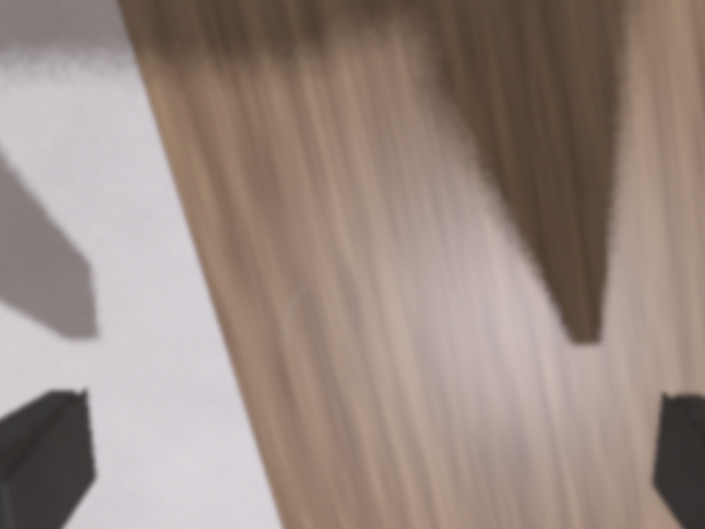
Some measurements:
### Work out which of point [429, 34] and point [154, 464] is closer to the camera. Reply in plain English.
Should be point [429, 34].

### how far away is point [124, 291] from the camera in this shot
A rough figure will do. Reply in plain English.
13 cm, roughly.

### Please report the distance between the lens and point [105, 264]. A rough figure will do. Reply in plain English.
Roughly 12 cm.

